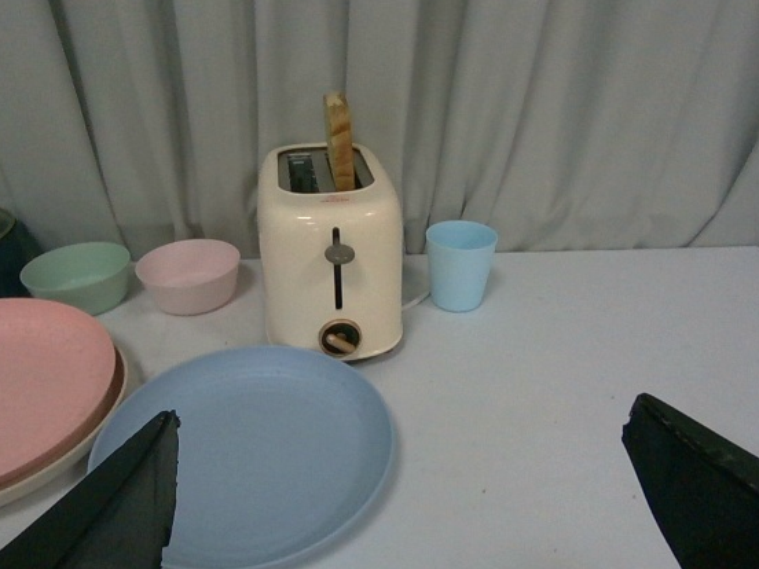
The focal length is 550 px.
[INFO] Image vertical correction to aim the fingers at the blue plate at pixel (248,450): down
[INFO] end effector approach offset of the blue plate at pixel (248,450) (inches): 9.4
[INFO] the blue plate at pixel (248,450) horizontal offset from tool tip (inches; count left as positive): 3.1
